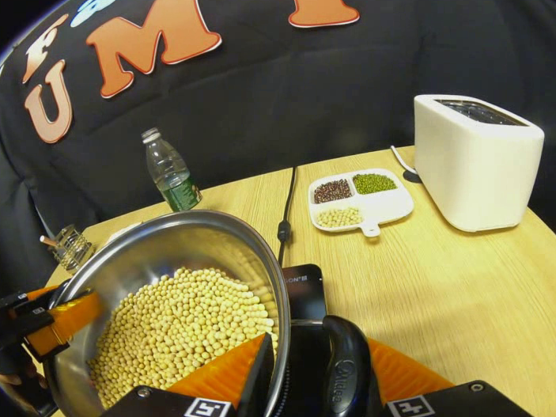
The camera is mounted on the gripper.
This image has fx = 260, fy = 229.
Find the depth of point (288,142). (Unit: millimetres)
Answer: Somewhere near 643mm.
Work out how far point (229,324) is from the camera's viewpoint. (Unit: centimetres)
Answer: Roughly 18.9cm.
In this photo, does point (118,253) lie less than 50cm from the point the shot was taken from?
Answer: Yep
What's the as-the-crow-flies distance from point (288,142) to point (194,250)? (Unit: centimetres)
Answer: 47.3cm or so.
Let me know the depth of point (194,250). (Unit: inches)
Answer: 9.9in from the camera.
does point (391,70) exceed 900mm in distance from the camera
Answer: Nope
